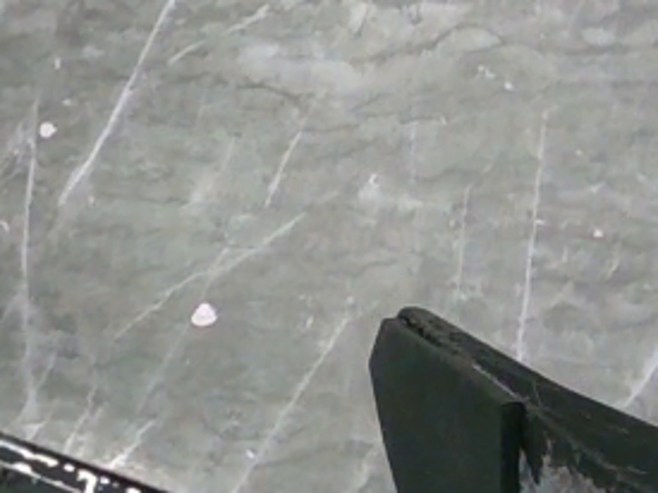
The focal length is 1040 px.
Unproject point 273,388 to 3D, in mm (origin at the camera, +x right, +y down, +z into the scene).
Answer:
(-22, 53, 397)

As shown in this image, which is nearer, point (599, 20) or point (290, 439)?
point (599, 20)

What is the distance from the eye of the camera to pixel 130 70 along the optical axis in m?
0.416

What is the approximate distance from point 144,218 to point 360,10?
11.7cm

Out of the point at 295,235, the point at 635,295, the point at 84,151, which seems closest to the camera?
the point at 635,295

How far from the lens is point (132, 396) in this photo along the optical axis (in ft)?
1.366

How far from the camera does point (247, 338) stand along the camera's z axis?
0.400m

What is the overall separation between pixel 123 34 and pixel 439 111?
13.4cm

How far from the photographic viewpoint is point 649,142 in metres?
0.354

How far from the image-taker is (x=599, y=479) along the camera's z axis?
87mm

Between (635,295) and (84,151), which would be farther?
(84,151)

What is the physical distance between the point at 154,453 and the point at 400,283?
4.79 inches

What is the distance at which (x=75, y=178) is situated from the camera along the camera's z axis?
426 millimetres

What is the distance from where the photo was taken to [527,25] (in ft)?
1.198

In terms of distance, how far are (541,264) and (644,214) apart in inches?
1.38

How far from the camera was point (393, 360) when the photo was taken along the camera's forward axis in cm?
14.3

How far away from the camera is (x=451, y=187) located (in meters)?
0.374

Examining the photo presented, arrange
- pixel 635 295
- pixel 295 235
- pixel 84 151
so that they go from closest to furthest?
pixel 635 295 < pixel 295 235 < pixel 84 151

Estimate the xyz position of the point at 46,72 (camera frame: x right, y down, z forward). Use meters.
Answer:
(-0.121, -0.075, 0.431)

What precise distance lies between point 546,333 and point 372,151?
85mm

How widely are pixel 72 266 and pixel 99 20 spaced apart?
104 mm

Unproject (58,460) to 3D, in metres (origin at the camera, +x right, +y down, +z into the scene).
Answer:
(-0.114, 0.091, 0.429)
